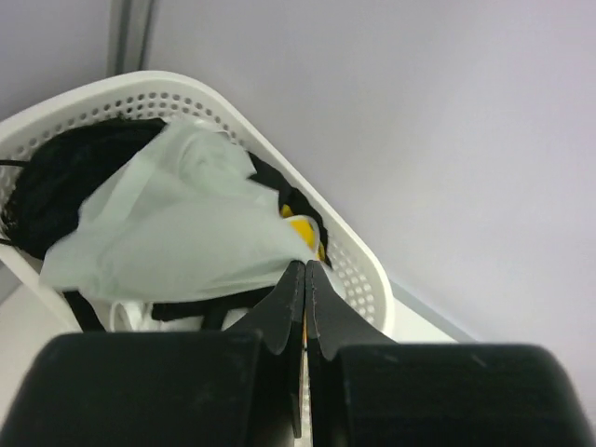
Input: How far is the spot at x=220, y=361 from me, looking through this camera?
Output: Approx. 3.3 cm
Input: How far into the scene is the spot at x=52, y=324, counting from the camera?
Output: Approx. 30.2 cm
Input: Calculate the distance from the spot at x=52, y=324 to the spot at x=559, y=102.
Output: Approx. 44.5 cm
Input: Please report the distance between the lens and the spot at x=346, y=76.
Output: Approx. 32.5 cm
